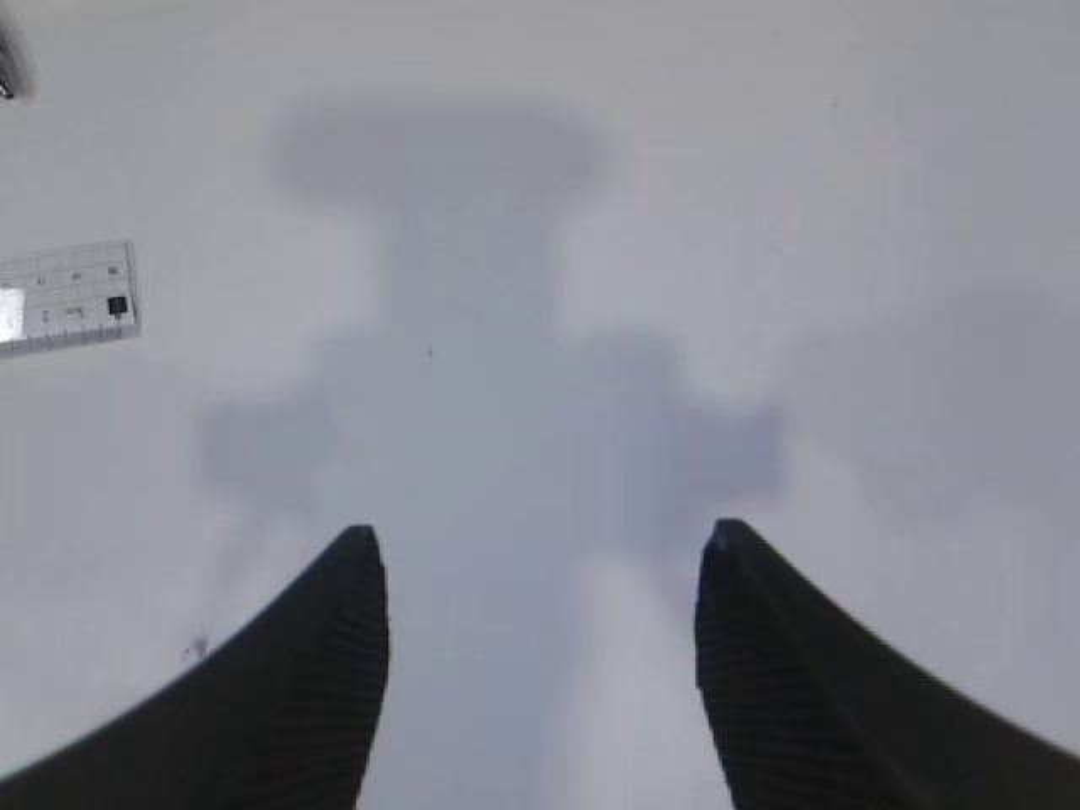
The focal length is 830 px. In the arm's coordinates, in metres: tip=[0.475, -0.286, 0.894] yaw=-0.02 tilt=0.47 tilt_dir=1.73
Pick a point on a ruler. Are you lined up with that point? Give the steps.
Ruler: at (70, 296)
Where the gripper would land: (563, 479)
Error right in the picture ≈ -0.145 m
Error up in the picture ≈ 0.053 m
Picture right, in the arm's axes = (cos(yaw), sin(yaw)) = (cos(-0.02), sin(-0.02)) = (1.000, -0.020)
Picture up, in the arm's axes = (-sin(yaw), cos(yaw)) = (0.020, 1.000)
Move = error right · picture right + error up · picture up = -0.145 · (1.000, -0.020) + 0.053 · (0.020, 1.000) = (-0.144, 0.056) m
Target = tip + move = (0.475, -0.286) + (-0.144, 0.056) = (0.331, -0.230) m
Distance to move = √((-0.144)² + 0.056²) = 0.155 m
Lined up (within 0.02 m)? 0.155 ≥ 0.02, so no
